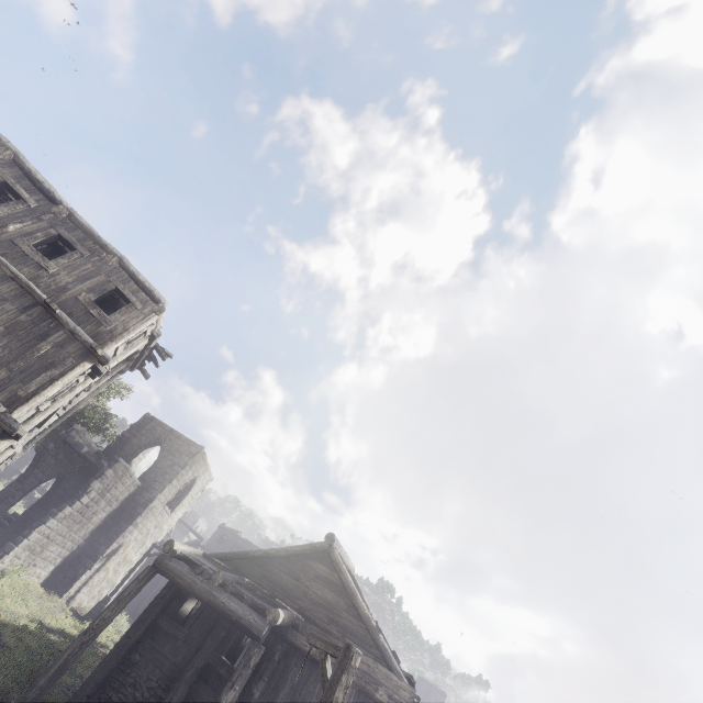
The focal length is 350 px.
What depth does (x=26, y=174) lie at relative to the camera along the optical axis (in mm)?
11789

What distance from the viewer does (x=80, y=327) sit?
37.3 ft

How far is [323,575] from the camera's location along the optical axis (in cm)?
1337

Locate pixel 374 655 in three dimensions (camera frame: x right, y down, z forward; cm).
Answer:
(75, 1011, 1170)

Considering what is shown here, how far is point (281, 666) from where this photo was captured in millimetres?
11484

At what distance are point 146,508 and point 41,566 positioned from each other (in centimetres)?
580

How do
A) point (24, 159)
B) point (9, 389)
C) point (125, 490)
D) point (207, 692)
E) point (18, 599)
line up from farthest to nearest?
point (125, 490) → point (18, 599) → point (24, 159) → point (207, 692) → point (9, 389)

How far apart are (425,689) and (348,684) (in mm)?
57960

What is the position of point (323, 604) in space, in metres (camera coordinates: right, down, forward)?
(-1.02, 9.18, 12.74)

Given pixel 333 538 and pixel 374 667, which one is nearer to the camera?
pixel 374 667

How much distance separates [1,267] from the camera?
10.4 meters

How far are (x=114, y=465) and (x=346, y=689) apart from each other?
68.0ft

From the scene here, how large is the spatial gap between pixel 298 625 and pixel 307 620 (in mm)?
371

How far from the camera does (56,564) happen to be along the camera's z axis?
818 inches

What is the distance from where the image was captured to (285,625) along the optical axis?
1160 centimetres

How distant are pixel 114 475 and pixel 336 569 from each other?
54.4 ft

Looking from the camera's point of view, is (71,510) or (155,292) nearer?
(155,292)

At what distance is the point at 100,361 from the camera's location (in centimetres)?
1135

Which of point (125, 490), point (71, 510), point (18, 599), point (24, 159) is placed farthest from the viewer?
point (125, 490)

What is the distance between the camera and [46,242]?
38.4 feet

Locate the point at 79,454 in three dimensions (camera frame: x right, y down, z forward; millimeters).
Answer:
(-16291, 6154, 21062)

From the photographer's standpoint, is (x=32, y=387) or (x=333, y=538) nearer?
(x=32, y=387)

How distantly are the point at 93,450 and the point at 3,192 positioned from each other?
17.2m
